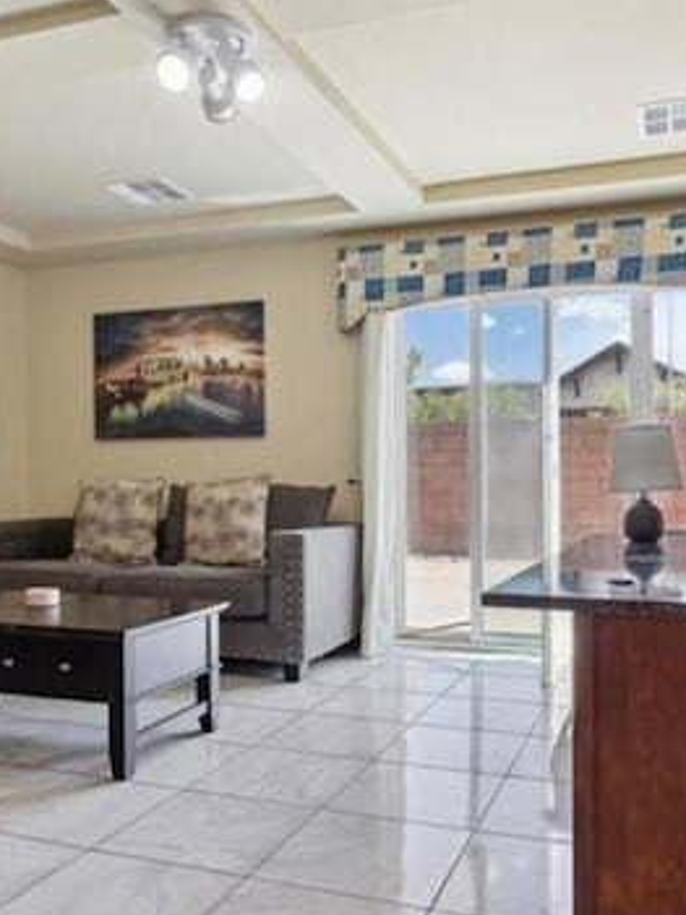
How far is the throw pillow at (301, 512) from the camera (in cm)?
457.8
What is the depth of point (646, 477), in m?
2.703
